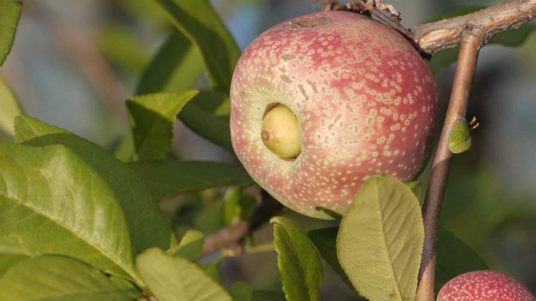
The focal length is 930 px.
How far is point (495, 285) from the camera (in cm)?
20.3
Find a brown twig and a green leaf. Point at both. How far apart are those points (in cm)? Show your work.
Brown twig: at (444, 165), depth ≈ 22.1 cm
Green leaf: at (113, 176), depth ≈ 22.5 cm
Offset across the image ≈ 7.9 cm
Depth offset = 22.5 - 22.1 = 0.4 cm
Distance = sqrt(offset across the image^2 + depth offset^2) = sqrt(7.9^2 + 0.4^2) = 7.9 cm
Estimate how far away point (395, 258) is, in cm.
20.6
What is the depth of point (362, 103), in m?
0.215
